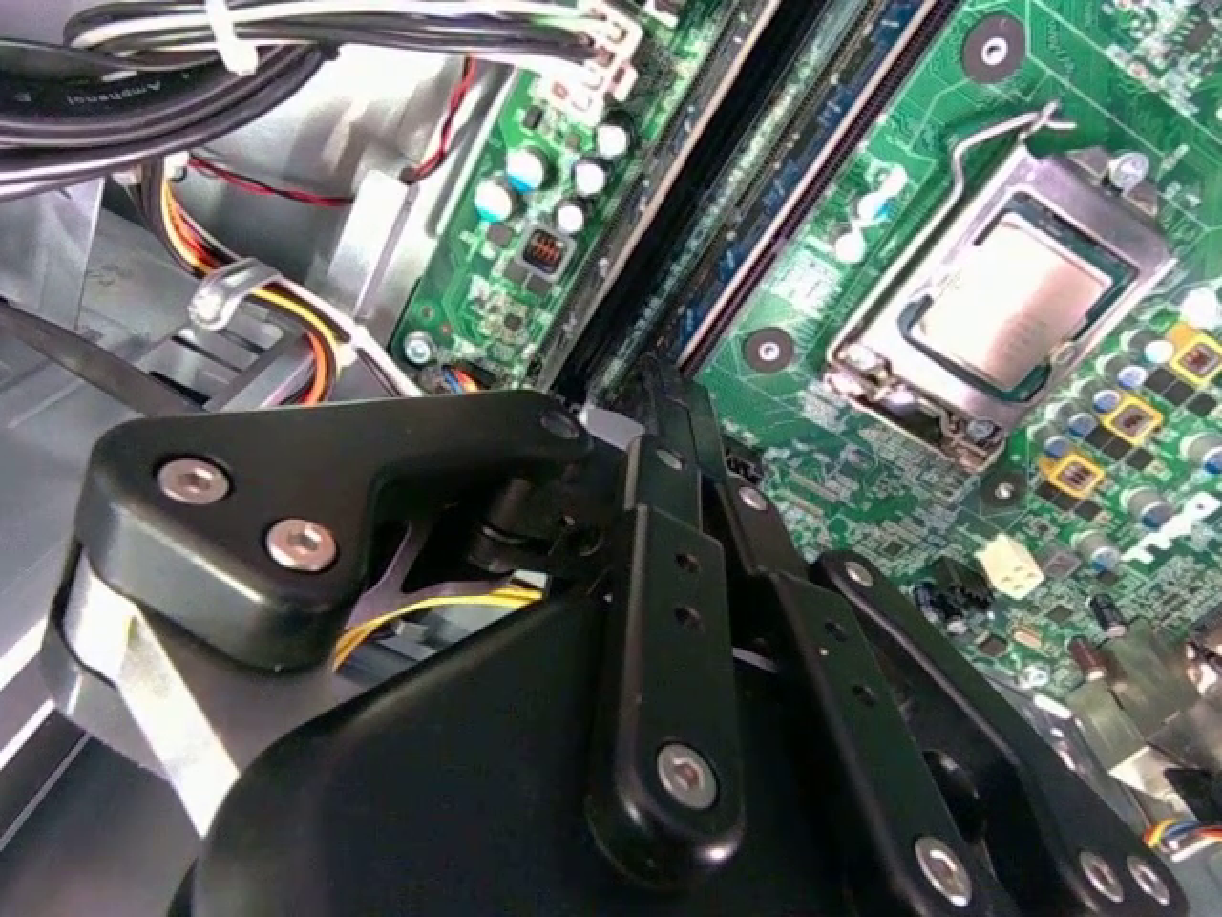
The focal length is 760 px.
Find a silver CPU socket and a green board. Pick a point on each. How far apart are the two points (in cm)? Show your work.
Silver CPU socket: pixel (1028, 266), depth ≈ 16.2 cm
Green board: pixel (1131, 67), depth ≈ 14.7 cm
Offset across the image ≈ 3.7 cm
Depth offset = 16.2 - 14.7 = 1.5 cm
Total distance = √(offset across the image² + depth offset²) = √(3.7² + 1.5²) = 4.0 cm
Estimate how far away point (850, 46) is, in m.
0.147
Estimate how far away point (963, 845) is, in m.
0.071
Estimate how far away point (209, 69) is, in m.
0.113
